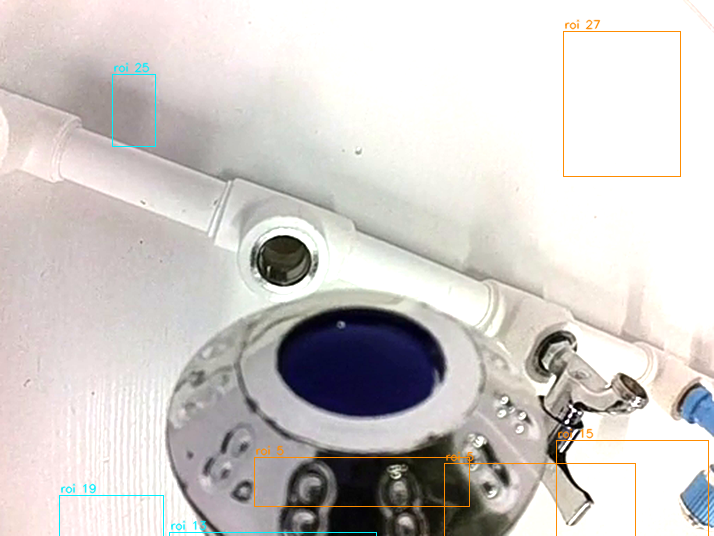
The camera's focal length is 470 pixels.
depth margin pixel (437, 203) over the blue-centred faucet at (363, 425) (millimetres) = 221
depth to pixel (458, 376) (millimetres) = 63
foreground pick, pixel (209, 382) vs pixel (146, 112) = pixel (209, 382)
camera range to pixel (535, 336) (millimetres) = 236
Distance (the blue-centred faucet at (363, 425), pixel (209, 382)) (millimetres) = 24
